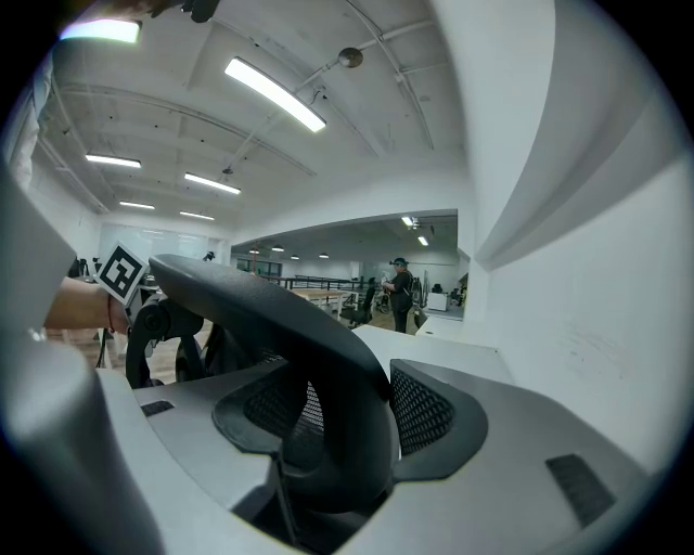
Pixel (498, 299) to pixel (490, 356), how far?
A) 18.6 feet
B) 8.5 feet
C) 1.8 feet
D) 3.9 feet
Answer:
C)
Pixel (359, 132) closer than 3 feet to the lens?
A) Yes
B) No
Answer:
B)
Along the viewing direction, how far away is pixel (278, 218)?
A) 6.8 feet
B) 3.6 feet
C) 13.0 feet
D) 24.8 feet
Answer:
C)
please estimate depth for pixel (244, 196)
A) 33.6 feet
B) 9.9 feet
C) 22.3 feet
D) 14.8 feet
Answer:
D)
